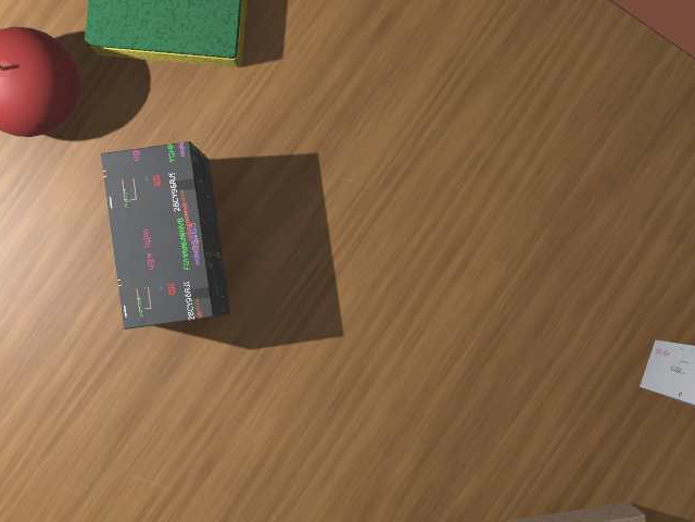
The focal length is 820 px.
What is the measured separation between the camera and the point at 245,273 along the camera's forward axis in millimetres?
648

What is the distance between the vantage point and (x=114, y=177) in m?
0.576

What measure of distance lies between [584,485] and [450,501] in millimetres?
107

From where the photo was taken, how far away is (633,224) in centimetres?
64.7

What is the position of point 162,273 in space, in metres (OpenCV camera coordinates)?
(-0.127, 0.009, 0.573)

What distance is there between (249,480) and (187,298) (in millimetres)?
163

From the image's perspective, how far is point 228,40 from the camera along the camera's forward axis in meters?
0.625

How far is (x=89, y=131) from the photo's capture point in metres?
0.655

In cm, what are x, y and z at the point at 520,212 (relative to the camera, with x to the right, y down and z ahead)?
(13.8, -3.8, 64.8)

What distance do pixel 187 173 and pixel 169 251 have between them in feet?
0.182

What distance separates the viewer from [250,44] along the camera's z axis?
2.152 ft

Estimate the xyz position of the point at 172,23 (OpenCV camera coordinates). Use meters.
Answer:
(-0.132, -0.178, 0.626)

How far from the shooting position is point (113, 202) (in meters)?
0.576

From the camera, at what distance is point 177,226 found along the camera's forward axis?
22.62 inches

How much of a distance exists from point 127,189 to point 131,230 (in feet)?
0.092

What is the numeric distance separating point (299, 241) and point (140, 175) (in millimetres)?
135

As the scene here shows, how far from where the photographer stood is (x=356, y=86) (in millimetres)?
654

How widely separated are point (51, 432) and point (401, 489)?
0.897ft
